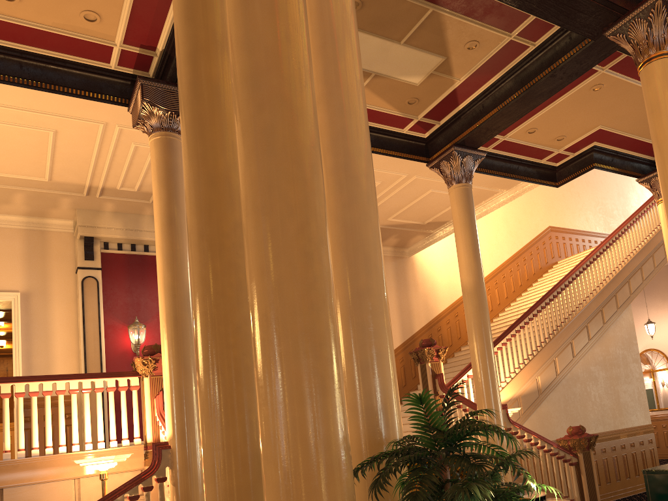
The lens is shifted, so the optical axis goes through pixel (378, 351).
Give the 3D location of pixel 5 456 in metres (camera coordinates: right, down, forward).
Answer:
(-3.94, 1.12, 6.01)

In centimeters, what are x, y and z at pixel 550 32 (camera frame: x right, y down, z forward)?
(192, -366, 650)

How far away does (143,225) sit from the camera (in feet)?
33.9

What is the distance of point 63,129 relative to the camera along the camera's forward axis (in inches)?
293

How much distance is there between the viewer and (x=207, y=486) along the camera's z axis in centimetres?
279

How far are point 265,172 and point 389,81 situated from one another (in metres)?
5.59

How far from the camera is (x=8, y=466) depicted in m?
5.99

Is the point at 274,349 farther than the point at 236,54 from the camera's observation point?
No

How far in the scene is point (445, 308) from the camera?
1466 cm

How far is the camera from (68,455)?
20.6 feet

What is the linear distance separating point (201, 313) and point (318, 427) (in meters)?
1.14

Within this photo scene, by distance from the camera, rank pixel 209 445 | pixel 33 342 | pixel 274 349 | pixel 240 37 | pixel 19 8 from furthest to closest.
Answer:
pixel 33 342 → pixel 19 8 → pixel 209 445 → pixel 240 37 → pixel 274 349

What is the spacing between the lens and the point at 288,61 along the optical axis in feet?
7.52

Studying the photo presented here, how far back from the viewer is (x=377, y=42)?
634 cm

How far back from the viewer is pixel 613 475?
11239 millimetres

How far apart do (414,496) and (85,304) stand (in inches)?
365

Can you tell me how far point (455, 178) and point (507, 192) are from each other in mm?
3286

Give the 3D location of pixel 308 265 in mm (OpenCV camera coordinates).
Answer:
(-273, -332, 2181)

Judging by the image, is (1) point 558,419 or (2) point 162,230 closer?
(2) point 162,230

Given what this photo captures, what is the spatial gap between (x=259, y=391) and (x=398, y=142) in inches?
279

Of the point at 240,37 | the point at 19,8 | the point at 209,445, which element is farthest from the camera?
the point at 19,8

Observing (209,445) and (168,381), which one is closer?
(209,445)

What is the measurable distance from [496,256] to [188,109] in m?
13.8
